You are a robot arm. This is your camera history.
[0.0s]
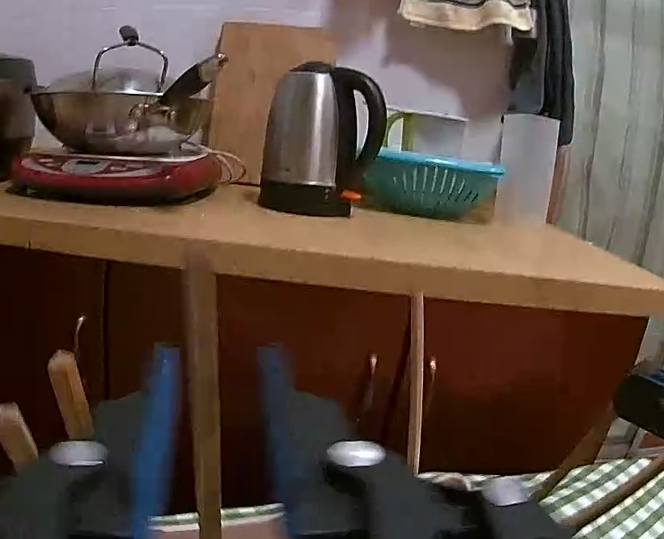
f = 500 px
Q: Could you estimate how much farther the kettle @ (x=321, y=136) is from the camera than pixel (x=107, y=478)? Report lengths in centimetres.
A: 65.0
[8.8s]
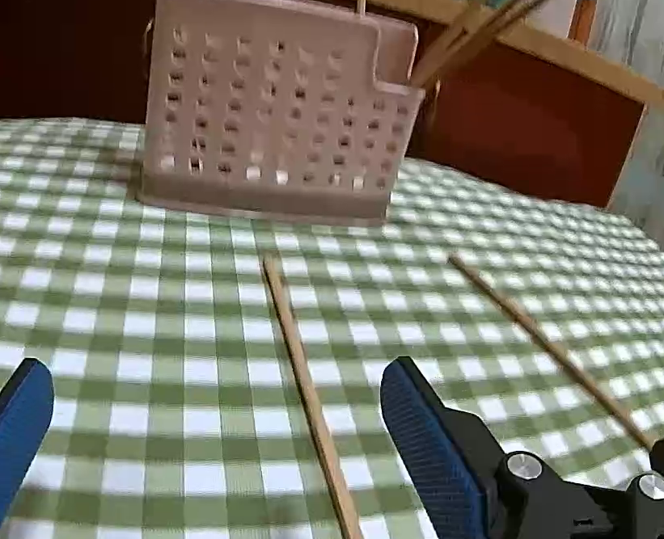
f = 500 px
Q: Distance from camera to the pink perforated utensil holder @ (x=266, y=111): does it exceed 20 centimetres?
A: Yes
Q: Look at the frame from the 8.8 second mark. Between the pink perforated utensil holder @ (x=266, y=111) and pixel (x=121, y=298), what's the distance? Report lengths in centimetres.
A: 14.7
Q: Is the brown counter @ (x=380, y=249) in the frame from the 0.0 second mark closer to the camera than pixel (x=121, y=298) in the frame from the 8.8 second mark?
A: No
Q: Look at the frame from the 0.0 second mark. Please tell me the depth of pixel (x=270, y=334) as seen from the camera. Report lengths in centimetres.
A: 57.4
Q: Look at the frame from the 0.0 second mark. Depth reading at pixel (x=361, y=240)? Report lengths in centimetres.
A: 63.0
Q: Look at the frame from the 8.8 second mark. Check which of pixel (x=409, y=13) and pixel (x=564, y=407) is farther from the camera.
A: pixel (x=409, y=13)
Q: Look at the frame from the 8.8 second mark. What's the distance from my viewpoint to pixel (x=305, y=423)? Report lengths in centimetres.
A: 20.3
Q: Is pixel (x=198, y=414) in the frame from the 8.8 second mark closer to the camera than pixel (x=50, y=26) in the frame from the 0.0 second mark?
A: Yes
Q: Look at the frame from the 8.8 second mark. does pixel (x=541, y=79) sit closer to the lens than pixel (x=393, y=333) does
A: No
